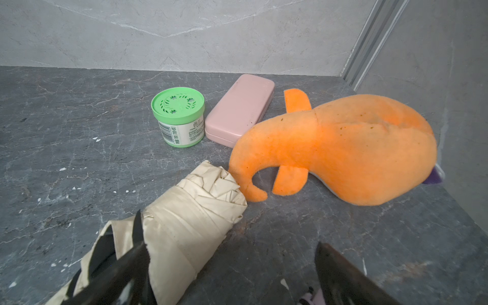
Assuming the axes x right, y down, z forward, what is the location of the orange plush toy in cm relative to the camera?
(11.7, -1.0, 15.7)

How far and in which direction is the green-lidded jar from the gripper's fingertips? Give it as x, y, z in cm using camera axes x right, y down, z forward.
(-7.2, -10.8, 12.2)

